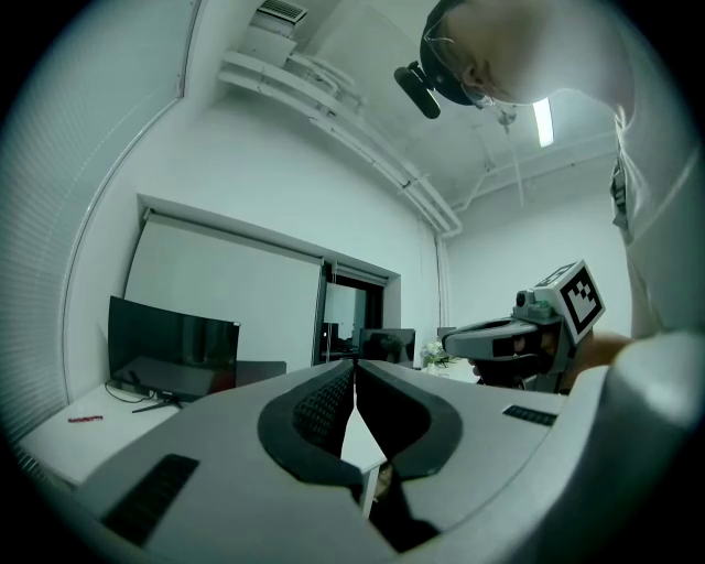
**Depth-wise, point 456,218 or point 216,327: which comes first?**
point 216,327

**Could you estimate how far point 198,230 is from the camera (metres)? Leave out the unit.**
0.844

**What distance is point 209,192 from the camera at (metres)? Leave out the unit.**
0.782

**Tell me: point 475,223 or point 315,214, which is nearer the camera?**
point 315,214

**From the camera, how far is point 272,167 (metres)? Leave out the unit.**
1.080

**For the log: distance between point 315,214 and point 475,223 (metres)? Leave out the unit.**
2.808

